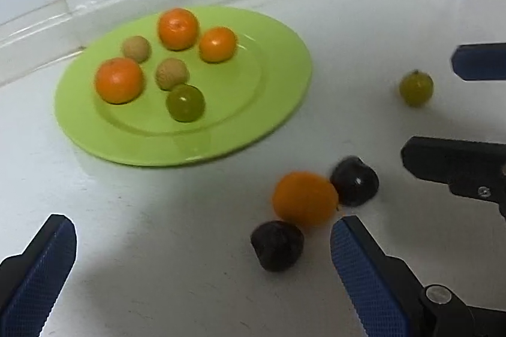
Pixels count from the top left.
Question: 10 mm of clearance, enough for the green fruit at <185, 102>?
A: No
B: Yes
Answer: A

Question: What is the direct line distance between the green plate at <252, 91> and the green fruit at <185, 102>?
A: 128 mm
B: 61 mm
Answer: B

Question: How far off is the orange at <305, 199> from whoever took this picture?
A: 350 mm
B: 190 mm
Answer: B

